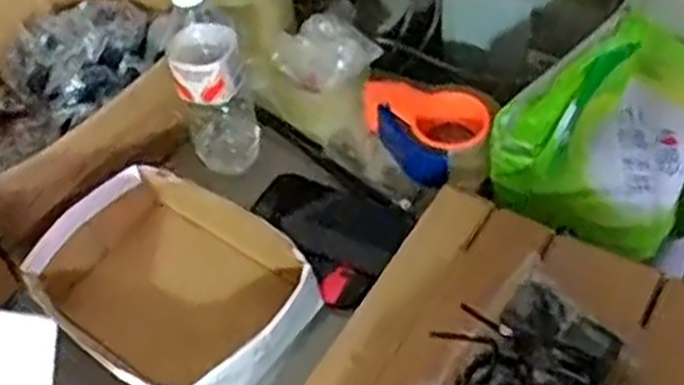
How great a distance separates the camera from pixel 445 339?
0.671m

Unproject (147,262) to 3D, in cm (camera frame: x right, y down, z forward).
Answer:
(-18.9, 6.8, 85.3)

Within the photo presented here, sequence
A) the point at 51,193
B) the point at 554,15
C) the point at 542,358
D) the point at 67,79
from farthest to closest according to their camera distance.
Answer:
1. the point at 554,15
2. the point at 67,79
3. the point at 51,193
4. the point at 542,358

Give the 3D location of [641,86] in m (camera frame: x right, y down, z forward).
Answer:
(0.273, -0.097, 0.788)

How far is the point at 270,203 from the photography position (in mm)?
875

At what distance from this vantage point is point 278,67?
3.213ft

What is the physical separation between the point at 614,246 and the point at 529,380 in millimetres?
320

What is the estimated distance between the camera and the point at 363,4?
1147 millimetres

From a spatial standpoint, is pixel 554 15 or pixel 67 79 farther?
pixel 554 15

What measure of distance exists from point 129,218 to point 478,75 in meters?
0.531

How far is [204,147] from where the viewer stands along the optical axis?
36.94 inches

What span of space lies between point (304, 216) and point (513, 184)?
21.0cm

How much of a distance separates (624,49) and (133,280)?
1.641 ft

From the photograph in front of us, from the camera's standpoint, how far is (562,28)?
1.006 m

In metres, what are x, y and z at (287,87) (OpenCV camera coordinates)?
(-0.061, -0.118, 0.977)

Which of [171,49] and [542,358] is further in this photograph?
[171,49]

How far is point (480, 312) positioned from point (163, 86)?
1.404ft

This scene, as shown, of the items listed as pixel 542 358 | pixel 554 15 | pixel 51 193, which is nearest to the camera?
pixel 542 358

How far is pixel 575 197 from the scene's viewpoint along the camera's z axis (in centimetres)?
88.5

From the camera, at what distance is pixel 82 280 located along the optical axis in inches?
32.25

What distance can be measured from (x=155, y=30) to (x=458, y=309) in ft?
1.537

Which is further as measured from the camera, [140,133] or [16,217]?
[140,133]

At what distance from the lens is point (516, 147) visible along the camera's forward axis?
812 mm
